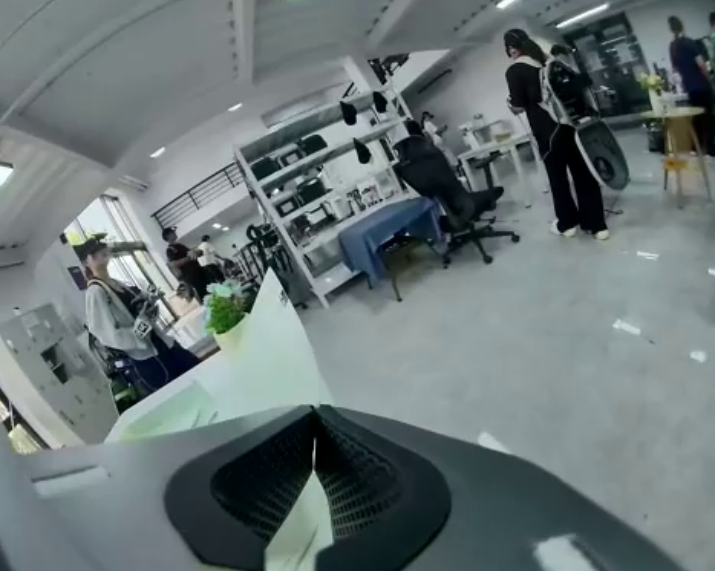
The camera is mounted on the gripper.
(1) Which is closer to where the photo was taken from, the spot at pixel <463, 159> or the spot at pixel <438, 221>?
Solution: Of the spot at pixel <463, 159> and the spot at pixel <438, 221>, the one in front from the camera's view is the spot at pixel <438, 221>.
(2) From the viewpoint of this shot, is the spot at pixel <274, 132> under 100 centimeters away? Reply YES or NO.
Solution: NO
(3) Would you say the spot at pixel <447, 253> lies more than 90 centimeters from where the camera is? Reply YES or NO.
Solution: YES
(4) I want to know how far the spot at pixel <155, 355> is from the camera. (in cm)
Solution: The z-distance from the camera to the spot at pixel <155, 355> is 101 centimeters.
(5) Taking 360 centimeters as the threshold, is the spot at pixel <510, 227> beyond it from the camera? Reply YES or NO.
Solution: NO
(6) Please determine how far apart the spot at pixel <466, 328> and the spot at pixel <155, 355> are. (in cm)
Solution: The spot at pixel <155, 355> lies at a distance from the spot at pixel <466, 328> of about 186 centimeters.
